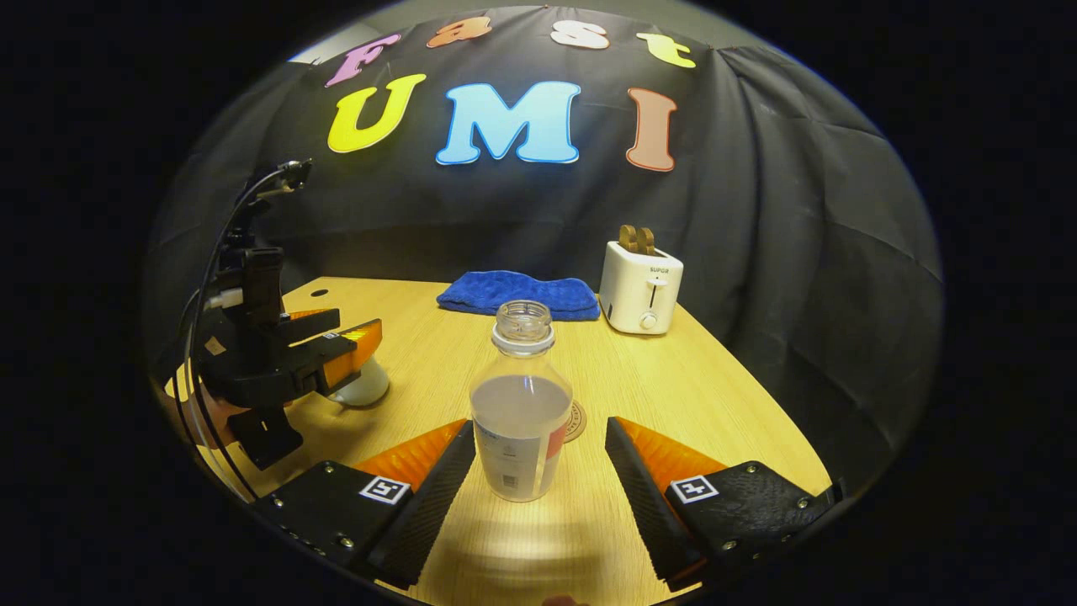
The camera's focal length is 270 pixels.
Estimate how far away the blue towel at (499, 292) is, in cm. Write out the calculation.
Actual size ≈ 31.1 cm
Opposite edges: (447, 289), (597, 300)
Size in the image = √((597 − 447)² + (300 − 289)²) = 150 px
Depth = focal length × actual size ÷ size in the image = 270 × 31.1 ÷ 150 = 56.0 cm
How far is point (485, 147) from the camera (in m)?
0.500
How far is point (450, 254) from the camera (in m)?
0.619
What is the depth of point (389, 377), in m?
0.312
